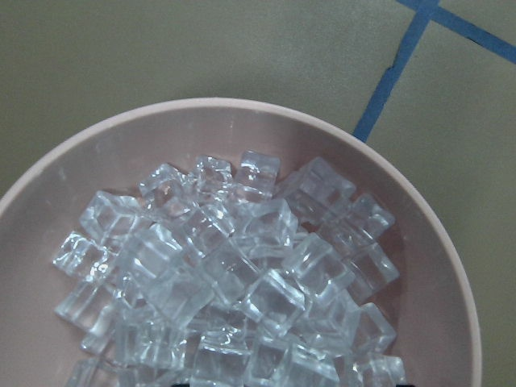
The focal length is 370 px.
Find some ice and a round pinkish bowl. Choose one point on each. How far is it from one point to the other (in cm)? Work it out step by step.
Ice: pixel (272, 304), depth ~ 17.9 cm
Round pinkish bowl: pixel (429, 304), depth ~ 16.5 cm
Gap across the image ~ 6.9 cm
Depth gap = 17.9 - 16.5 = 1.4 cm
Straight-line distance = sqrt(gap across the image**2 + depth gap**2) = sqrt(6.9**2 + 1.4**2) = 7.0 cm
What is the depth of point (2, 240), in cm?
14.7
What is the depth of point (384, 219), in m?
0.166
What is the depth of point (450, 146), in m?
0.240
